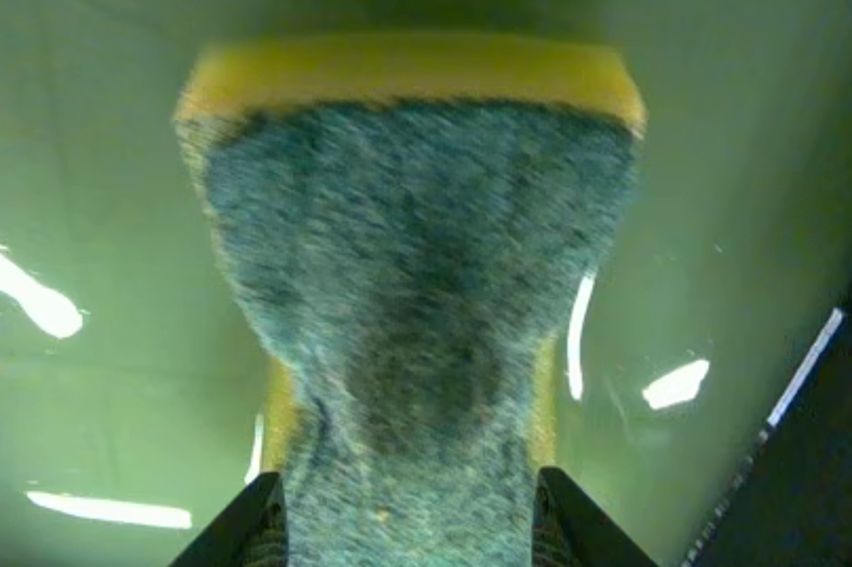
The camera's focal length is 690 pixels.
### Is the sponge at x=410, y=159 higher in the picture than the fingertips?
Yes

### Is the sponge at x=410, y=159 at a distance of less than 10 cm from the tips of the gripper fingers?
Yes

